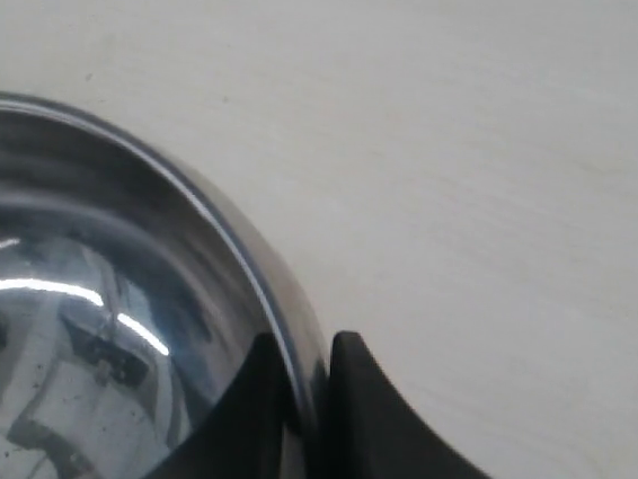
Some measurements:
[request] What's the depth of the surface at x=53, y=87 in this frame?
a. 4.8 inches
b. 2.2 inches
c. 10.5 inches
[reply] c
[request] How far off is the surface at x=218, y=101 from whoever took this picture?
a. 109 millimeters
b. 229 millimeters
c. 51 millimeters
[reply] b
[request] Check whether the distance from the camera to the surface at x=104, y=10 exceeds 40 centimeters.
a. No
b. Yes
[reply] a
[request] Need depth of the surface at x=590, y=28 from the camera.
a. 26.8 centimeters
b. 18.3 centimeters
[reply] b
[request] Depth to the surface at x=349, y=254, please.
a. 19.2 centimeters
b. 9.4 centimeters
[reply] a
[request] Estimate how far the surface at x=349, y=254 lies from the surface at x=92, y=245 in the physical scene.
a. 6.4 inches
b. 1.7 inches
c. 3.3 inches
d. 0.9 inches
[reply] c
